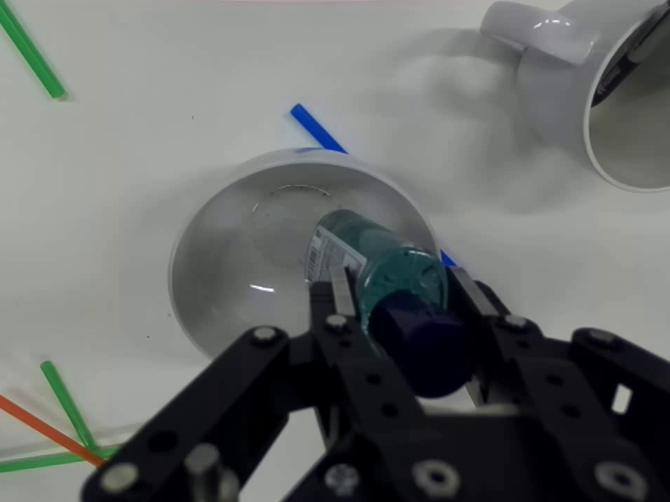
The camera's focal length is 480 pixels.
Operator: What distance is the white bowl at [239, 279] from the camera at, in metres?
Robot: 0.337
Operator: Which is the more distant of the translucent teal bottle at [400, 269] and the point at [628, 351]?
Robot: translucent teal bottle at [400, 269]
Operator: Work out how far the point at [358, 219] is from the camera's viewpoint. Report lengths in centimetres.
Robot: 22.2
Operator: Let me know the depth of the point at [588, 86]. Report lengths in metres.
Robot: 0.220
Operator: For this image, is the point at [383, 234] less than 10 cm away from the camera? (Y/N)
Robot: N
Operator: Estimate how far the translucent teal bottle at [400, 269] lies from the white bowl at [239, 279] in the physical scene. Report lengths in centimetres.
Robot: 19.5
